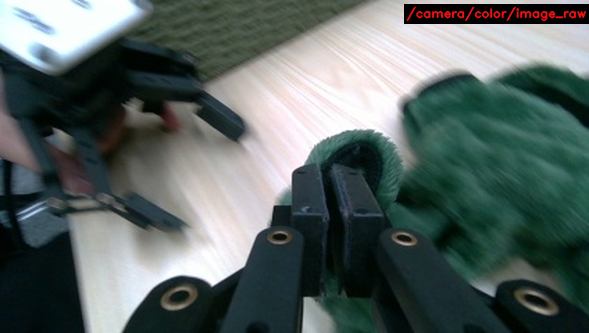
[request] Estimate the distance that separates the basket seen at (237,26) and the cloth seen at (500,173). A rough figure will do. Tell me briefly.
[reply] Best guess: 0.24 m.
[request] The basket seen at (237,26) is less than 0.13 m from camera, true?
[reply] no
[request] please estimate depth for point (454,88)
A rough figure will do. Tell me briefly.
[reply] Close to 0.18 m.
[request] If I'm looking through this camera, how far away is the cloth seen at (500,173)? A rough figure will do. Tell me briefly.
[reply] Roughly 0.14 m.
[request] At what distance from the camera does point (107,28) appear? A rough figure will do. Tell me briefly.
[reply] Depth: 0.15 m.
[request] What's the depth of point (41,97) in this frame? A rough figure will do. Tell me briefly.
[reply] Point (41,97) sits about 0.17 m away.
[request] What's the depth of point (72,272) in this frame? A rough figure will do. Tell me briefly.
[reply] Estimated at 0.29 m.
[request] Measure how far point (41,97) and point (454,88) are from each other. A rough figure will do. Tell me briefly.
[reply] About 0.24 m.
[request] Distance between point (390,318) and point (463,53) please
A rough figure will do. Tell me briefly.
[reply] 0.27 m or so.
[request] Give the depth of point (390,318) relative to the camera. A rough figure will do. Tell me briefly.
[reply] Roughly 0.06 m.
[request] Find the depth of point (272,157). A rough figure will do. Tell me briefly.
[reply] The depth is 0.23 m.
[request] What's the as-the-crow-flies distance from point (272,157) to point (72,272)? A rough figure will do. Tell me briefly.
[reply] Somewhere around 0.23 m.
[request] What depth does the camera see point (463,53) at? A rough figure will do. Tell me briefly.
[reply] Around 0.26 m.
